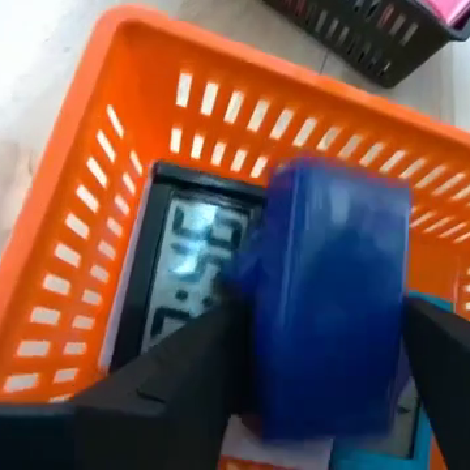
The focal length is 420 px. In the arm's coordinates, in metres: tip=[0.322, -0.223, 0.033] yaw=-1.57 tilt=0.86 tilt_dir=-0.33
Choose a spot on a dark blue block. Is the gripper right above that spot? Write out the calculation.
Dark blue block: at (330, 307)
Going straight down, the gripper lands at: (326, 313)
Gap right in the picture ≈ -0.007 m
Gap up in the picture ≈ -0.004 m
Picture right, in the arm's axes = (cos(yaw), sin(yaw)) = (cos(-1.57), sin(-1.57)) = (0.001, -1.000)
Picture up, in the arm's axes = (-sin(yaw), cos(yaw)) = (1.000, 0.001)
Move = gap right × picture right + gap up × picture up = -0.007 × (0.001, -1.000) + (-0.004) × (1.000, 0.001) = (-0.004, 0.007) m
Target = tip + move = (0.322, -0.223) + (-0.004, 0.007) = (0.318, -0.216) m
Distance to move = √((-0.004)² + 0.007²) = 0.008 m
Lined up (within 0.02 m)? 0.008 < 0.02, so yes
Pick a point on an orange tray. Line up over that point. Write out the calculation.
Orange tray: at (192, 97)
Going straight down, the gripper lands at: (326, 313)
Gap right in the picture ≈ -0.040 m
Gap up in the picture ≈ 0.060 m
Picture right, in the arm's axes = (cos(yaw), sin(yaw)) = (cos(-1.57), sin(-1.57)) = (0.001, -1.000)
Picture up, in the arm's axes = (-sin(yaw), cos(yaw)) = (1.000, 0.001)
Move = gap right × picture right + gap up × picture up = -0.040 × (0.001, -1.000) + 0.060 × (1.000, 0.001) = (0.060, 0.040) m
Target = tip + move = (0.322, -0.223) + (0.060, 0.040) = (0.382, -0.183) m
Distance to move = √(0.060² + 0.040²) = 0.072 m
Already lined up (within 0.02 m)? 0.072 ≥ 0.02, so no
